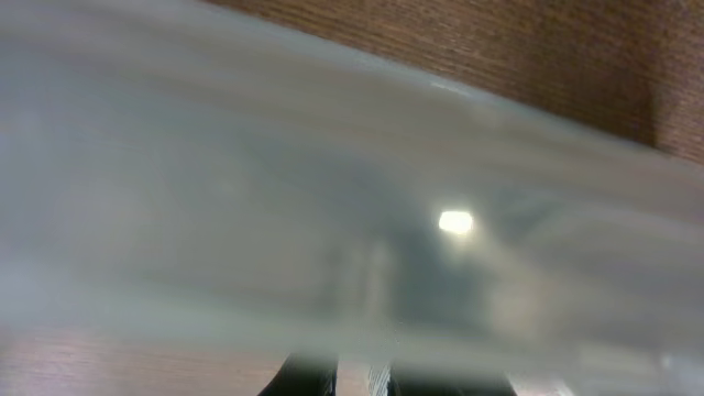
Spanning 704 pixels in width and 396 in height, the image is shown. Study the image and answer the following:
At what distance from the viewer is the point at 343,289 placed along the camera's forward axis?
0.158 meters

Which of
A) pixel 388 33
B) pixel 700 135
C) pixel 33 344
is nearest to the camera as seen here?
pixel 388 33

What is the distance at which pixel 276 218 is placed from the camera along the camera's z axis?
5.58 inches

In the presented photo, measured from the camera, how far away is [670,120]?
4.62 inches

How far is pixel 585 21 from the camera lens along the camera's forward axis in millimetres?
100

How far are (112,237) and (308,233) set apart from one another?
0.075 metres

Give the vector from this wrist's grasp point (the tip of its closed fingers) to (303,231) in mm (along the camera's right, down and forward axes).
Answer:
(-18, -21, 51)

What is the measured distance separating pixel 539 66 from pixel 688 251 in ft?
0.410

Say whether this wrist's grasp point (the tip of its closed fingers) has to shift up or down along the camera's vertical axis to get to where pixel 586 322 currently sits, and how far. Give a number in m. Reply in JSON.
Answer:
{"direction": "down", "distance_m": 0.029}

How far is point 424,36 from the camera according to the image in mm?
99

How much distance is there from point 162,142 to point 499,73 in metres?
0.113

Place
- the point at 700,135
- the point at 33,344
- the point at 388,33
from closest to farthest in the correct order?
the point at 388,33, the point at 700,135, the point at 33,344

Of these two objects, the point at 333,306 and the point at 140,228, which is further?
the point at 333,306

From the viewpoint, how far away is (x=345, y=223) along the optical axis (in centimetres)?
14.6

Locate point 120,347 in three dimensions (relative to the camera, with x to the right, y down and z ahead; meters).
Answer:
(-0.100, 0.066, 0.155)

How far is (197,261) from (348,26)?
10.7 cm

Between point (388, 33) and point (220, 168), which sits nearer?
point (388, 33)

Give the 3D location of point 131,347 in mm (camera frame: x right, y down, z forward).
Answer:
(-96, 66, 156)

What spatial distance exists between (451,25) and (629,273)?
5.80 inches

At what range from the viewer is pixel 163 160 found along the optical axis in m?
0.127

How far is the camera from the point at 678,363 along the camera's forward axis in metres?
0.197

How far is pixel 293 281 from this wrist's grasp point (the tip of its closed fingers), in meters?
0.064

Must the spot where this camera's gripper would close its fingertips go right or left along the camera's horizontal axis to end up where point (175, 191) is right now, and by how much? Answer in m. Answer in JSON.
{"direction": "left", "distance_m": 0.064}

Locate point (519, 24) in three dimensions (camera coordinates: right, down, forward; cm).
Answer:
(4.8, -4.8, 9.9)

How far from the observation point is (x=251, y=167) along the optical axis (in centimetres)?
13.1

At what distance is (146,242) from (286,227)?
55 millimetres
